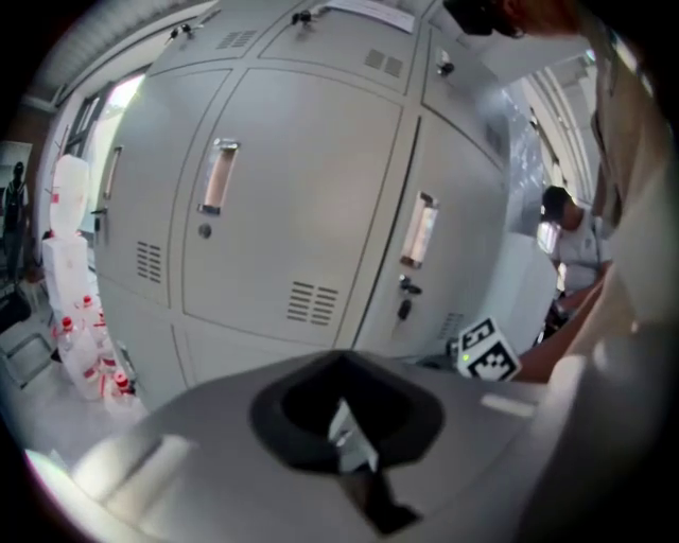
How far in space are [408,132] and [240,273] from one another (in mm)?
332

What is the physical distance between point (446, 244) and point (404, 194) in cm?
11.4

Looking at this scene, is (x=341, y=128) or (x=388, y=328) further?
(x=388, y=328)

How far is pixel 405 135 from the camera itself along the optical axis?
193 millimetres

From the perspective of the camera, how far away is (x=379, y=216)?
0.711 feet

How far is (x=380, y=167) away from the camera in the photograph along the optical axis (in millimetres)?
200

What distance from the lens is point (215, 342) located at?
0.216 metres

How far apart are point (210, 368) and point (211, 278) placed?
0.613 feet

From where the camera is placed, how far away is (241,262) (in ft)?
0.650

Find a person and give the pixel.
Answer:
(569,239)

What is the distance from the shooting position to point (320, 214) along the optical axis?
0.203 m

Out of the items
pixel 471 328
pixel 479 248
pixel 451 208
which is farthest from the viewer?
pixel 479 248

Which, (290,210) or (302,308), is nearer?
(290,210)

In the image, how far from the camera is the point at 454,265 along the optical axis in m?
0.258

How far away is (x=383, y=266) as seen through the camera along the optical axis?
0.235 m

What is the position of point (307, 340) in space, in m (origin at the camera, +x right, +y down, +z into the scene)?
(-0.054, 0.112, 0.242)

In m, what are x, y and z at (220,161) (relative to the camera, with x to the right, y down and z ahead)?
(-0.163, -0.149, 0.160)

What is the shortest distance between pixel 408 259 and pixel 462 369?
0.170m
